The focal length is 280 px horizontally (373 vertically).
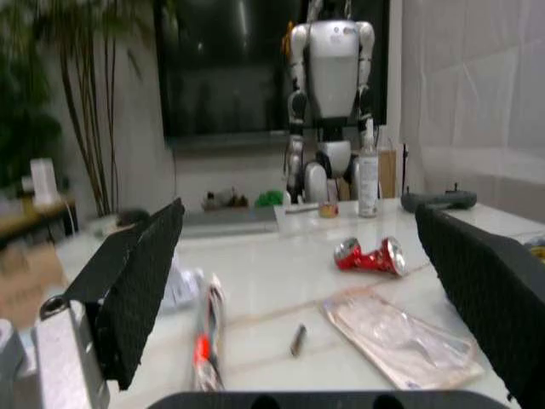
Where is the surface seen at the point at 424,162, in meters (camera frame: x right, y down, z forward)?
(1.141, -0.234, 2.034)

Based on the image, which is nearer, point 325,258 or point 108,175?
point 325,258

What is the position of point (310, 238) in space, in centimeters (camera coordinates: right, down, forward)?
(10.1, 6.3, 69.7)

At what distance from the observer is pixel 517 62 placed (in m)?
1.341

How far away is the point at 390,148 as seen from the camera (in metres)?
2.380

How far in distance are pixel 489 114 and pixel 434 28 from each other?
664 millimetres

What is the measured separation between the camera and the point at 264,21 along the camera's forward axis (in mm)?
2278

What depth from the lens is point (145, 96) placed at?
2454 mm

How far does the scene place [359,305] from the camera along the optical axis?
429 mm

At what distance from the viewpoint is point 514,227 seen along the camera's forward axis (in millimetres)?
714

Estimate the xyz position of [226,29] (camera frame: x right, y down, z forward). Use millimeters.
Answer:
(-360, -1084, 2272)

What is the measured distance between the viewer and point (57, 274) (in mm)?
455

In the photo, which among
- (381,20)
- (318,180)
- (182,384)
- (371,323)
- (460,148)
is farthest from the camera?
(381,20)

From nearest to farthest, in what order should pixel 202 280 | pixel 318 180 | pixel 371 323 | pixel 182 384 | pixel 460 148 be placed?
pixel 182 384, pixel 371 323, pixel 202 280, pixel 318 180, pixel 460 148

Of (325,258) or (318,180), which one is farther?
(318,180)

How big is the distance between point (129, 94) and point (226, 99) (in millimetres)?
883

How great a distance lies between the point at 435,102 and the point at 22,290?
2216 mm

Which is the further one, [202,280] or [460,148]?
[460,148]

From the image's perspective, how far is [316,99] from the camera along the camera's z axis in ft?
3.672

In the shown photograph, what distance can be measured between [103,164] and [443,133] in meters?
2.720

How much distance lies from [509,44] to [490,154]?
41.4 cm

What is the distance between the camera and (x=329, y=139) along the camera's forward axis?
3.845 feet

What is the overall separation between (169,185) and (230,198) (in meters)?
0.647
